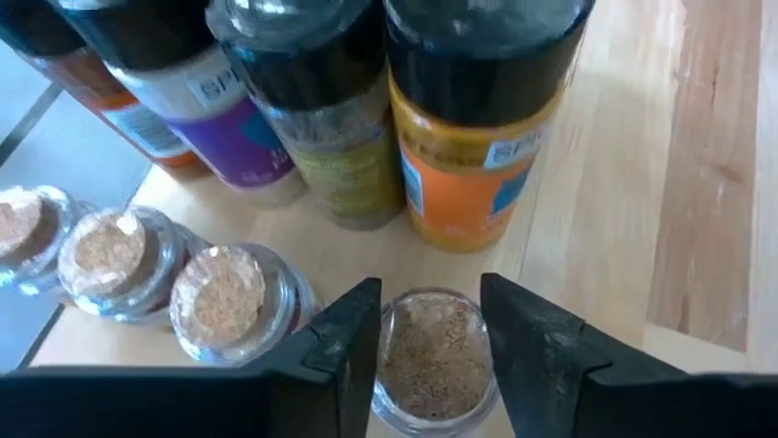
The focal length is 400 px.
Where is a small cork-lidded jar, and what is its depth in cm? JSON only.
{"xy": [244, 299], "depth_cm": 11.4}
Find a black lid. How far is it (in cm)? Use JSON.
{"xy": [481, 52], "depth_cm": 7.5}
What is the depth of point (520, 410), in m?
0.081
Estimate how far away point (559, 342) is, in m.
0.066
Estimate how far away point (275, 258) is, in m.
0.124
